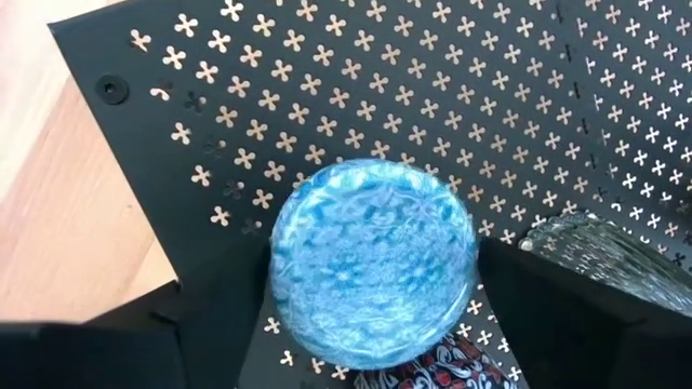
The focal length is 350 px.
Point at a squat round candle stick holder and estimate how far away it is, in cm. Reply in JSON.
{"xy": [373, 266], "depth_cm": 9.9}
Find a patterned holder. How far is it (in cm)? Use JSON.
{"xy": [577, 241], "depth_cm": 15.3}
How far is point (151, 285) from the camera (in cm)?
25.9
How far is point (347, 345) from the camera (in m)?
0.101
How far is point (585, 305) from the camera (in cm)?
6.7
